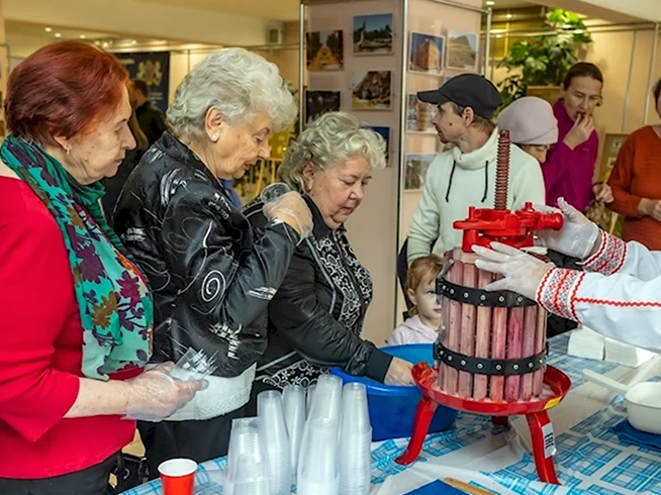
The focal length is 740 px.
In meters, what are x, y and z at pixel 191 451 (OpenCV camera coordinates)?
(-0.29, 0.43, 1.56)

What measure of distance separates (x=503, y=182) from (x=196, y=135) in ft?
2.03

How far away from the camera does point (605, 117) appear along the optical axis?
7.58m

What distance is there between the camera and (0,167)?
120 centimetres

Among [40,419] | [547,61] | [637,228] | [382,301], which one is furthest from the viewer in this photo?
[547,61]

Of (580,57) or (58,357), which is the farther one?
(580,57)

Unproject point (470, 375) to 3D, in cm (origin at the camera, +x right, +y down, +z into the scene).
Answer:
(25, 23, 132)

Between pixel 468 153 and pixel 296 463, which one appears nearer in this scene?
pixel 296 463

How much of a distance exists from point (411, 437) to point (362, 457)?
192 millimetres

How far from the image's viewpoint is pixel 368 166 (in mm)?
1816

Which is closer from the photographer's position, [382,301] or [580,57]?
[382,301]

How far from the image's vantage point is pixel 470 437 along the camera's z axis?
5.15ft

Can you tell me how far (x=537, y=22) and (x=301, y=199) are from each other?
23.9 ft

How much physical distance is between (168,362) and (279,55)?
8803mm

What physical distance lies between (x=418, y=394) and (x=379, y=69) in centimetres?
252

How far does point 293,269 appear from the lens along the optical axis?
1.68 meters

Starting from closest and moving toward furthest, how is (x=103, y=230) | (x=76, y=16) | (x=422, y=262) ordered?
(x=103, y=230) < (x=422, y=262) < (x=76, y=16)

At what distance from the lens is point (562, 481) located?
1.37 meters

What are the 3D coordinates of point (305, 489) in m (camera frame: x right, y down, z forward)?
(-0.04, 0.35, 1.04)

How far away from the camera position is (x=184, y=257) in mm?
1409

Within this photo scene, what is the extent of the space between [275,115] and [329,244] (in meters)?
0.35

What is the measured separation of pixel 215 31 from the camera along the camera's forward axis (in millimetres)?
10245

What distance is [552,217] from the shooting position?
1.50 metres
